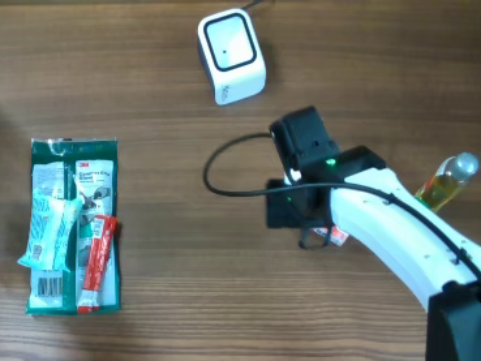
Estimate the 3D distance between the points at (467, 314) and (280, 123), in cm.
34.6
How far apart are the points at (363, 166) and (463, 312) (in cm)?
21.8
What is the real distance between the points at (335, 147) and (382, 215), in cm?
16.4
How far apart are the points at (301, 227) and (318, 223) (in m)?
0.023
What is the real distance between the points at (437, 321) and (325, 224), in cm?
35.9
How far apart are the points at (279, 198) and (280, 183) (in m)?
0.022
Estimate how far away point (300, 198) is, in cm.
65.2
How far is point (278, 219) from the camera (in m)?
0.803
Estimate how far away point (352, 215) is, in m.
0.588
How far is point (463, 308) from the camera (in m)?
0.439
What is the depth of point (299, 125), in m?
0.689
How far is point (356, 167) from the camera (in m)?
0.615
